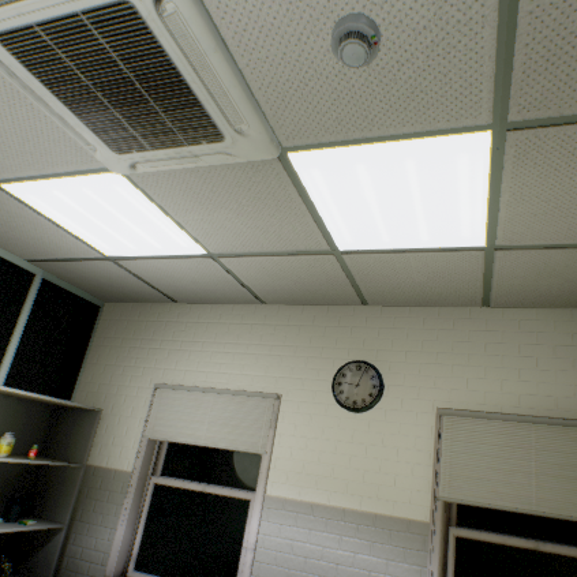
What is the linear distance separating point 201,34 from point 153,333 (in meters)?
3.48

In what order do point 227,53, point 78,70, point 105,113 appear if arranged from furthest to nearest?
point 105,113, point 78,70, point 227,53

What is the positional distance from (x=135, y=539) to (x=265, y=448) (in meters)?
1.51

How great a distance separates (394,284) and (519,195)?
1.31 metres

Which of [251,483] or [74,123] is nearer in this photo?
[74,123]

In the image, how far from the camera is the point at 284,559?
10.6ft

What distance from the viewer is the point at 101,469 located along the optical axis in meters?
4.20

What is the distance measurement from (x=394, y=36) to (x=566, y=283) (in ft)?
7.12

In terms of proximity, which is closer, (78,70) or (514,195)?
(78,70)

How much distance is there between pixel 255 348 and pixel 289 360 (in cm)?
38

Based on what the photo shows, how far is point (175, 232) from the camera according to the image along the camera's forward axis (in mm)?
3208

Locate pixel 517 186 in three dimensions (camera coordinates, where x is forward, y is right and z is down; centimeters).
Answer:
(209, 113, -49)

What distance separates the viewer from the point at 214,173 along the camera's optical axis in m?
2.49

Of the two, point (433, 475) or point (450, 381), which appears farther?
point (450, 381)

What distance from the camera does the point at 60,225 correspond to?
3.47m

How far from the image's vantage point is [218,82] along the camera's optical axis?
1.83 metres

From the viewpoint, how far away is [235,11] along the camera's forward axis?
5.29 ft

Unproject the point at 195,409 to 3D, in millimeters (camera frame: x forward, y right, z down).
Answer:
(4026, -840, 1134)

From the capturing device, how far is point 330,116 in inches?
76.6

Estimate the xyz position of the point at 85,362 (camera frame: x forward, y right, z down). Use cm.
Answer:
(482, -215, 81)

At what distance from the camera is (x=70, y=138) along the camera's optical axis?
8.04 feet

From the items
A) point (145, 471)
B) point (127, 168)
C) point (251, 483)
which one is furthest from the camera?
point (145, 471)

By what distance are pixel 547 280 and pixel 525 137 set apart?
1.42 m
